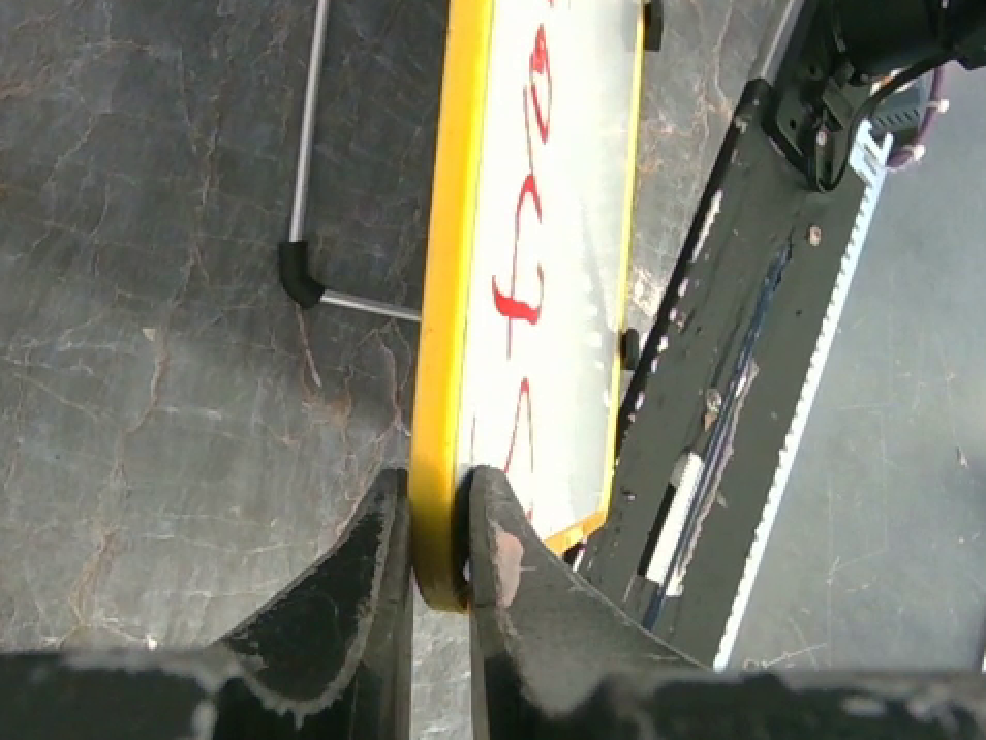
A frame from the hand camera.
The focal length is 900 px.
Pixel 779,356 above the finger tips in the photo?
yes
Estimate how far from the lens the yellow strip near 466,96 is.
about 130 mm
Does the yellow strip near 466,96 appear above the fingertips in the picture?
yes
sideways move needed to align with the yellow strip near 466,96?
4 mm to the right
